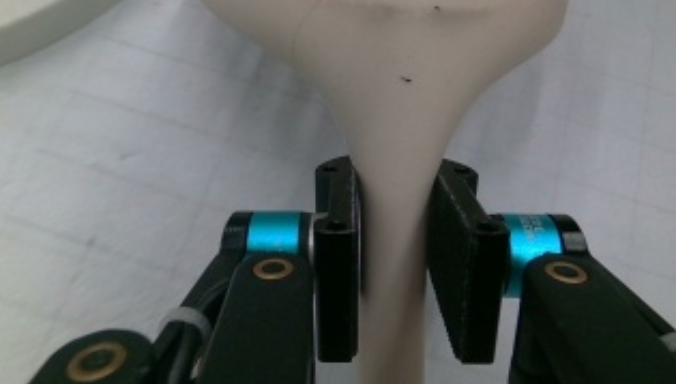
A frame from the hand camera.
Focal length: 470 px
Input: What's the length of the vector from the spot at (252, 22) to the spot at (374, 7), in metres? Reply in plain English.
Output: The straight-line distance between the spot at (252, 22) and the spot at (374, 7) is 0.025 metres.
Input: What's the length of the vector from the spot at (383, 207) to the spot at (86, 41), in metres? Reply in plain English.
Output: The straight-line distance between the spot at (383, 207) and the spot at (86, 41) is 0.114 metres.
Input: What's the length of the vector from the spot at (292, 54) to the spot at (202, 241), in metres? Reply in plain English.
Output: The straight-line distance between the spot at (292, 54) and the spot at (202, 241) is 0.063 metres.
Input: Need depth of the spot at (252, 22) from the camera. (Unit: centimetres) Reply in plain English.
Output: From the lens, the spot at (252, 22) is about 9.2 centimetres away.
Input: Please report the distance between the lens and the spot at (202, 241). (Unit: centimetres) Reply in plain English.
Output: The spot at (202, 241) has a depth from the camera of 12.9 centimetres.
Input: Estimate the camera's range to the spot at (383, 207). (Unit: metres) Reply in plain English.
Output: The range from the camera to the spot at (383, 207) is 0.087 metres.
